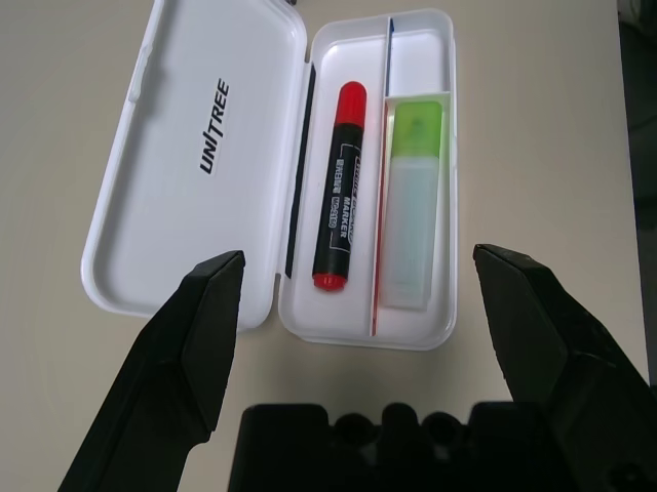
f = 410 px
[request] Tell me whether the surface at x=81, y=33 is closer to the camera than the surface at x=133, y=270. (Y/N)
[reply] N
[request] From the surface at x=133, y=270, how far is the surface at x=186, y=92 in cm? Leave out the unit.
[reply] 8.9
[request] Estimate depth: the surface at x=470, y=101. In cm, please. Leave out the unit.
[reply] 22.5
